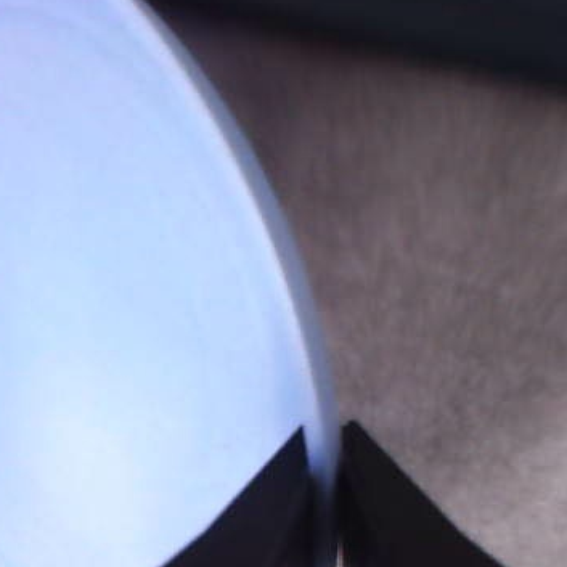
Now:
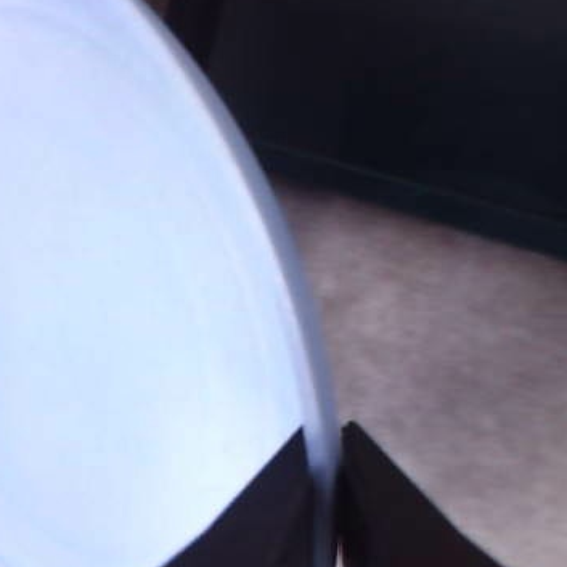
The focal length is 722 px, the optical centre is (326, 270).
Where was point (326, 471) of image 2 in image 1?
on the gripper
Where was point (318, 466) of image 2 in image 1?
on the gripper
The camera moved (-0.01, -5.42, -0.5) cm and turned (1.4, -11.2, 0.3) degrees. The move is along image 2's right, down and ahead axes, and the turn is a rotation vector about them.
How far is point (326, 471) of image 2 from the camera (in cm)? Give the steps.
Match in image 1: it moves with the camera, so can't triangulate
Depth by eye: about 10.1 cm
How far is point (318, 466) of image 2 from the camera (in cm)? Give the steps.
Match in image 1: it moves with the camera, so can't triangulate
Depth by eye: about 10.1 cm
